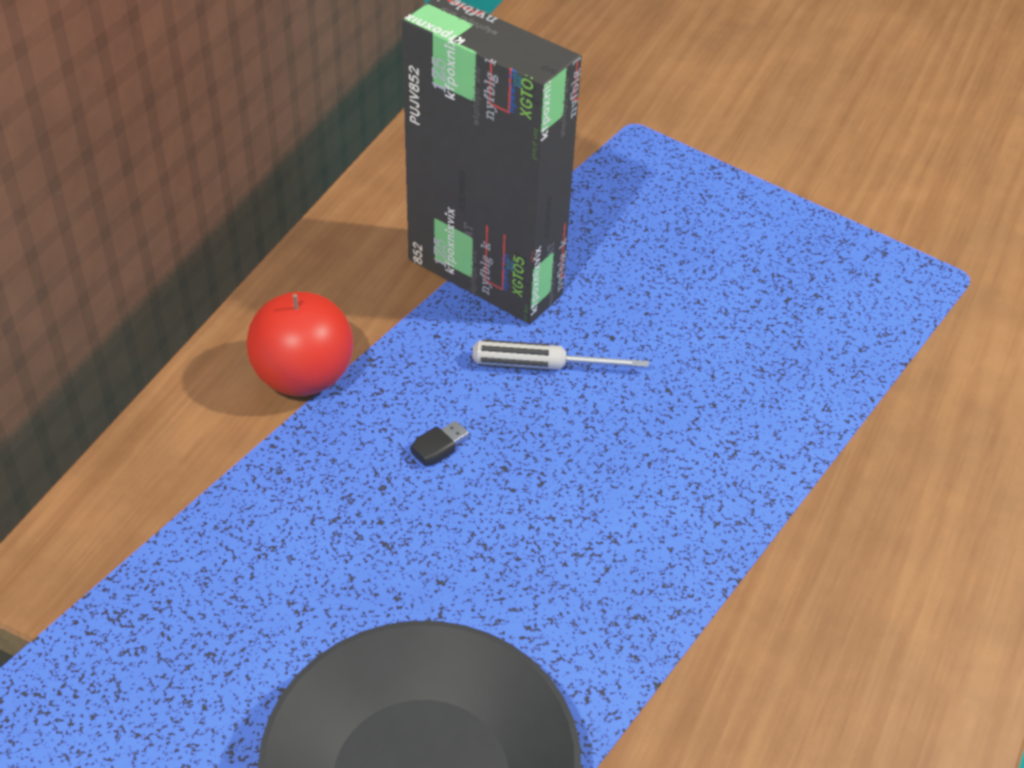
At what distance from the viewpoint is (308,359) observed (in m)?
0.81

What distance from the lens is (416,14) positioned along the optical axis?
2.637 ft

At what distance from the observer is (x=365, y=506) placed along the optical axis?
0.79 metres

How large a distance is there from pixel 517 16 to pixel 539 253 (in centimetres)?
34.3

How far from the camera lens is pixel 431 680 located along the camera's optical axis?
710 millimetres

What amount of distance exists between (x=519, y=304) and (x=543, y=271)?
0.092ft

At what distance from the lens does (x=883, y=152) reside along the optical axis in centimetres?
102.5

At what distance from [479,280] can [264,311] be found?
144 mm

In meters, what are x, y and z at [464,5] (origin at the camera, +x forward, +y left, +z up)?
(0.811, 0.027, 0.211)

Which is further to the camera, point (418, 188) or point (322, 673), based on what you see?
point (418, 188)

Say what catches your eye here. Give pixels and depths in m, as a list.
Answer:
- plug (438, 443): 0.813 m

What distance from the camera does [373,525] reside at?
0.79m

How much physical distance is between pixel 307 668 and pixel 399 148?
1.431ft

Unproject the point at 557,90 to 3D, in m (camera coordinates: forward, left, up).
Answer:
(0.779, -0.024, 0.157)

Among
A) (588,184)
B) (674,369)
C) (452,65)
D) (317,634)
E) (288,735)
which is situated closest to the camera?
(288,735)

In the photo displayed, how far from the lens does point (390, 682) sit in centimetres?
70.8

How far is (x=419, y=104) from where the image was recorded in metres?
0.83

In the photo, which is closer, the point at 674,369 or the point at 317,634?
the point at 317,634
